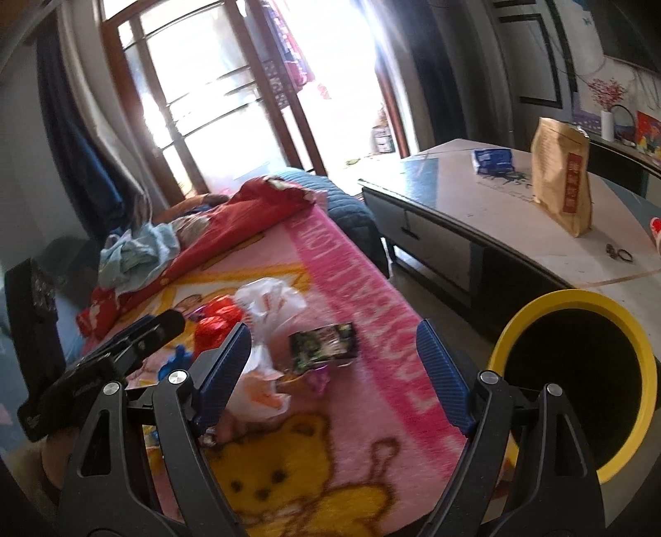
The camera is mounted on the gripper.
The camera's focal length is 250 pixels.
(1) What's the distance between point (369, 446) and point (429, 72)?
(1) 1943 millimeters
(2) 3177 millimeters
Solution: (1) 1943 millimeters
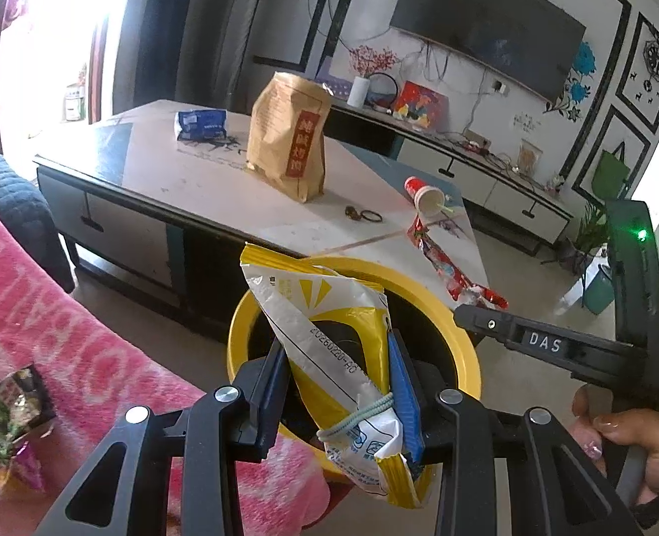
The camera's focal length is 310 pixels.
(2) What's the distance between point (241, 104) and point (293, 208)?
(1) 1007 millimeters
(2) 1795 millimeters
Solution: (2) 1795 millimeters
